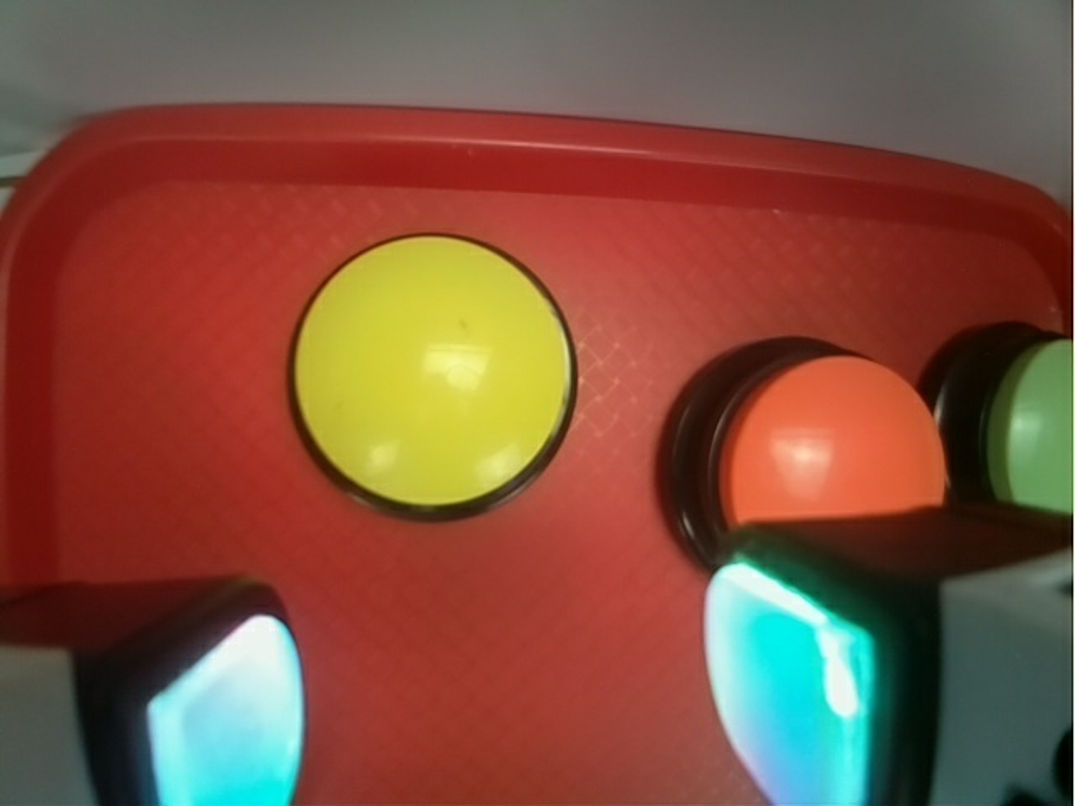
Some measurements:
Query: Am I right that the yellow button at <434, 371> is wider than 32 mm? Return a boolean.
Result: true
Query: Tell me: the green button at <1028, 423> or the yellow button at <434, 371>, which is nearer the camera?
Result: the yellow button
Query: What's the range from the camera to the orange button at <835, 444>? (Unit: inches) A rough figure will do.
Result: 6 in
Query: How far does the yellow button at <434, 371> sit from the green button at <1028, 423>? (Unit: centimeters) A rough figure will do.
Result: 19 cm
